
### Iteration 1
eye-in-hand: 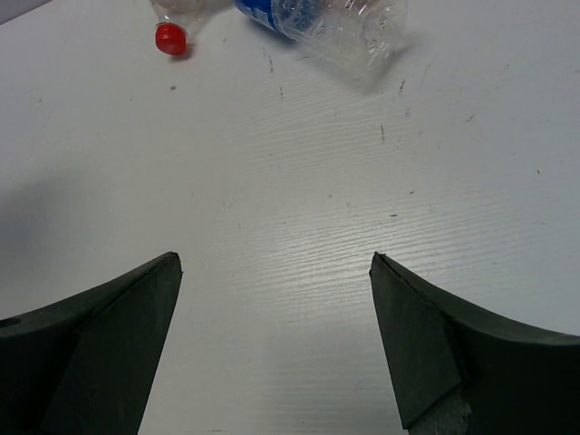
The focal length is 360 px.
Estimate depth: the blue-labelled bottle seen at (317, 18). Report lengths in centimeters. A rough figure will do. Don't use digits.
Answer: Thirty-three centimetres.

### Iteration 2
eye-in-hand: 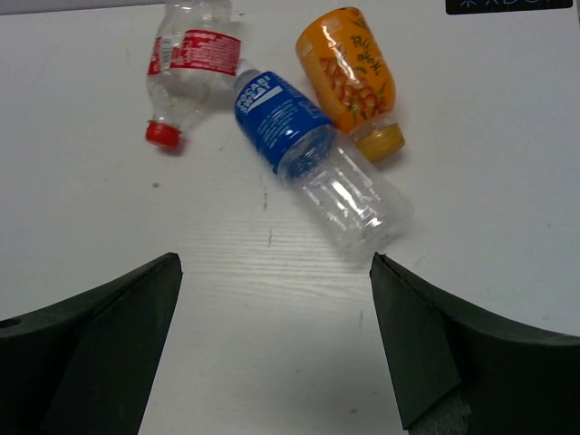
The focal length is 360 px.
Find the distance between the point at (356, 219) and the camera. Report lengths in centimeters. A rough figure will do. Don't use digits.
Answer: Thirty centimetres.
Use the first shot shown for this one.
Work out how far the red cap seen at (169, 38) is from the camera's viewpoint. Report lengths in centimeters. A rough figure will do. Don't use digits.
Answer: Thirty-six centimetres.
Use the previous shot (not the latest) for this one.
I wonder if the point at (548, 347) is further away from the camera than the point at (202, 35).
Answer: No.
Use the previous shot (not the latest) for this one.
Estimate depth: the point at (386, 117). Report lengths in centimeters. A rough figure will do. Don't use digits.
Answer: Twenty-nine centimetres.
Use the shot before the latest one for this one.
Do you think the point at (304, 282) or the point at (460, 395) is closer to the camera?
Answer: The point at (460, 395).
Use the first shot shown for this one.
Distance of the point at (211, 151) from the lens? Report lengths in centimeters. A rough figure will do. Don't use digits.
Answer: Thirty-four centimetres.
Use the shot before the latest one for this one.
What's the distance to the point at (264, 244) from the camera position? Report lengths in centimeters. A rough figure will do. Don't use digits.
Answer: Twenty-nine centimetres.
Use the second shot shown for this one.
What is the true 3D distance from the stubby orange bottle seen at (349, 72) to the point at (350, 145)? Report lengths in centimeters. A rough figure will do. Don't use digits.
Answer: Five centimetres.
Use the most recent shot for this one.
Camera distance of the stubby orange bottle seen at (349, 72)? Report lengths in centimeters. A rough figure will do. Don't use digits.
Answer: Twenty-seven centimetres.
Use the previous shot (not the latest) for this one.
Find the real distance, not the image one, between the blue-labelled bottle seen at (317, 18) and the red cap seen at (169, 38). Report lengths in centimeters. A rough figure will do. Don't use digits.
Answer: Fifteen centimetres.
